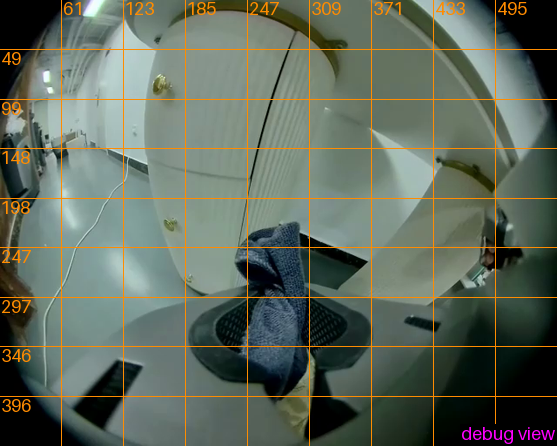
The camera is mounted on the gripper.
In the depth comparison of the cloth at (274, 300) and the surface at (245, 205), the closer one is the cloth at (274, 300).
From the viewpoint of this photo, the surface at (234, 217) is 23.2 cm away.
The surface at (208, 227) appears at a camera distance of 23.0 cm.
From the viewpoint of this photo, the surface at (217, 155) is 15.6 cm away.
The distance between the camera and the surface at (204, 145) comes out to 14.4 cm.
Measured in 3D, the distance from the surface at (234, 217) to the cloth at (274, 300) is 17.9 cm.
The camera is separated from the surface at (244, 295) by 7.9 cm.
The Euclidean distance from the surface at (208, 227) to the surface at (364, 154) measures 67.3 cm.
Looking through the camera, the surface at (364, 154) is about 50.1 cm away.
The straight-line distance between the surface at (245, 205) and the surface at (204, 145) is 11.6 cm.
